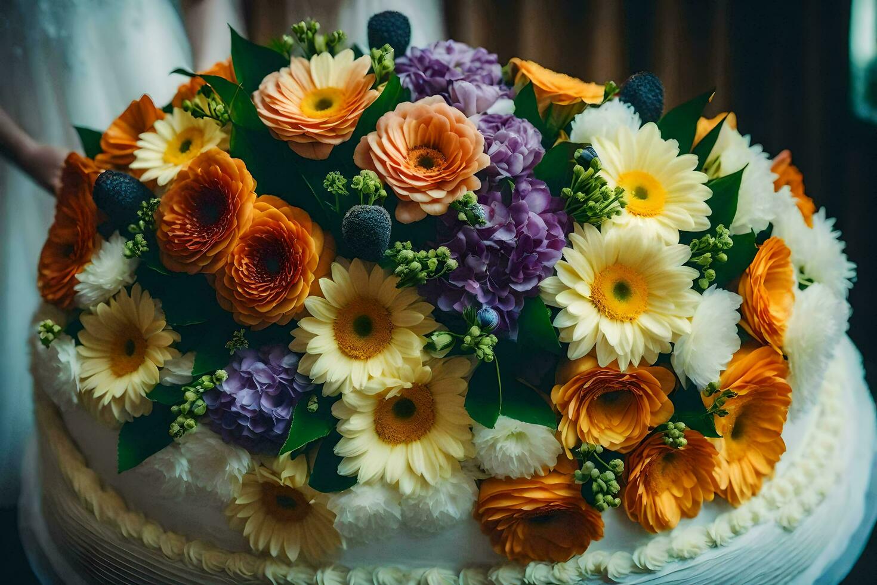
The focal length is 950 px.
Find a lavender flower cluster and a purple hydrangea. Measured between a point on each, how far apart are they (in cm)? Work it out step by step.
Lavender flower cluster: pixel (258, 398), depth: about 54.5 cm
Purple hydrangea: pixel (503, 251), depth: about 54.1 cm
Gap in the image plane: about 16.4 cm
Depth gap = 54.5 - 54.1 = 0.4 cm
Straight-line distance = sqrt(gap in the image plane^2 + depth gap^2) = sqrt(16.4^2 + 0.4^2) = 16.4 cm
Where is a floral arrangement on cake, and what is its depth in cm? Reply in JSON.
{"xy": [435, 295], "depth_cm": 54.9}
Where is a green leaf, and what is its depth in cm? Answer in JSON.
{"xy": [144, 437], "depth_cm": 58.0}
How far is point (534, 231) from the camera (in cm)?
54.2
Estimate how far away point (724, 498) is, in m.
0.59
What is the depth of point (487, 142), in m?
0.57
